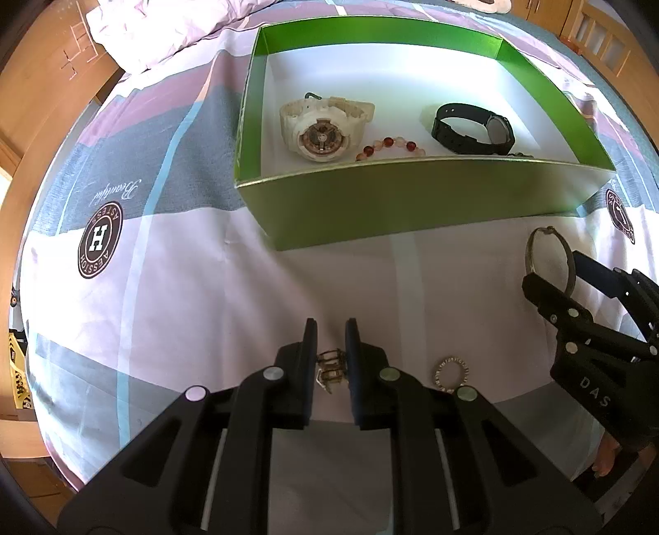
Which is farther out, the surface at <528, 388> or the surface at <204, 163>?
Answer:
surface at <204, 163>
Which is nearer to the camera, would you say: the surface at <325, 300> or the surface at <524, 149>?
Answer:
surface at <325, 300>
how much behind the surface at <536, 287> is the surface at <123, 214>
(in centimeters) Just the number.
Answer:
6
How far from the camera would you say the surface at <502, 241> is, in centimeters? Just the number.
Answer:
15
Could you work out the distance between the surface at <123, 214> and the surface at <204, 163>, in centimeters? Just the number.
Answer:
10
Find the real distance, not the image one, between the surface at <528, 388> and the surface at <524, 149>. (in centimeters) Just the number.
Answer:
22
